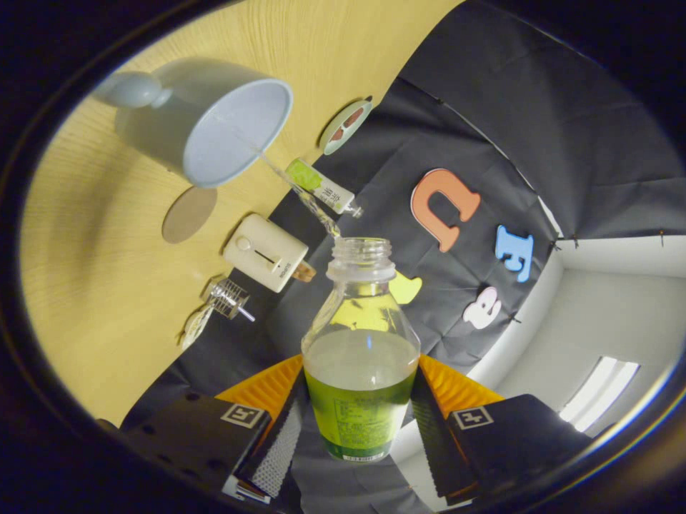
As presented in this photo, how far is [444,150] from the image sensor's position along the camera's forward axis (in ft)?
2.358

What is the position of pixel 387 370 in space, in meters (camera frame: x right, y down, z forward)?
(0.020, 0.061, 0.094)

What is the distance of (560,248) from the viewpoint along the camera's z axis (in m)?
0.935

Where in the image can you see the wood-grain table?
(93, 285)

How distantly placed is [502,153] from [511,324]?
104.3cm

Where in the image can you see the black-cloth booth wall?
(507, 106)

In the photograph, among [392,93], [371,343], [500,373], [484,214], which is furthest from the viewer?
[500,373]

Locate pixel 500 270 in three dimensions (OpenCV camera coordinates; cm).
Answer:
(72.9, 7.1, 88.9)

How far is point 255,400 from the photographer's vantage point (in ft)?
0.267

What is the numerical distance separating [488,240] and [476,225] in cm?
10.8

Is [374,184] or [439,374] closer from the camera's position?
[439,374]

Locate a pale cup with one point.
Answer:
(214, 121)

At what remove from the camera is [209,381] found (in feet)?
2.416

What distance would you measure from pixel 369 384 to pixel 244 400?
0.201 feet

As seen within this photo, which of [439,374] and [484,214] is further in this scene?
[484,214]

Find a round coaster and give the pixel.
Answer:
(189,214)

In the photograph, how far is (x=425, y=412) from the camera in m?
0.081

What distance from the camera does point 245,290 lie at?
71.2 centimetres

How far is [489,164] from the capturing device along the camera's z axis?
29.66 inches

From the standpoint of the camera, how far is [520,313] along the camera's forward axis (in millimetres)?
990

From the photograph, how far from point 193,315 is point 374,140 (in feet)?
2.867
